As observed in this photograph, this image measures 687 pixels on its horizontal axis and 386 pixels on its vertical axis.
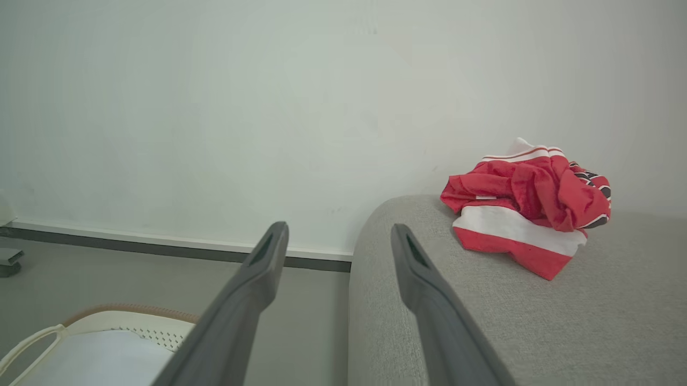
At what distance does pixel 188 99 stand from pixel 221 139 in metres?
0.10

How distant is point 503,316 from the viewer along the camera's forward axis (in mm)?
246

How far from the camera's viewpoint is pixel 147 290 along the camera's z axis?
655 millimetres

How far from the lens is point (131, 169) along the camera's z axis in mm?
633

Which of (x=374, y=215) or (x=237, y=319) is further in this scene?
(x=374, y=215)

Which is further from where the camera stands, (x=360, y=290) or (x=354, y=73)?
(x=354, y=73)

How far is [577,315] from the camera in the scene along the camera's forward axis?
23.8cm

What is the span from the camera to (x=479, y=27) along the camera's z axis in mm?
461

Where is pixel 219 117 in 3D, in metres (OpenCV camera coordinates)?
(-0.264, -0.207, 0.563)

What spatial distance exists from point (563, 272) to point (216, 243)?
0.75 meters

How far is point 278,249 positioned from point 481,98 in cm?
58.2

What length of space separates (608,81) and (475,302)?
0.58 m

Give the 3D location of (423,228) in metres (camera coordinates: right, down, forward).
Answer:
(0.120, 0.023, 0.382)

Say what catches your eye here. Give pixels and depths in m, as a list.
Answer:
- clothing (524,206): 0.300 m
- seat (563,321): 0.235 m

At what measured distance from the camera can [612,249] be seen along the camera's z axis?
0.32m

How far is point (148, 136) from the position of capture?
23.20 inches

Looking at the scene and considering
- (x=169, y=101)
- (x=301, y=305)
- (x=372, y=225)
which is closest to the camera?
(x=372, y=225)

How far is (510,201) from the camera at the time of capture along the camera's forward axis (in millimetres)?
319
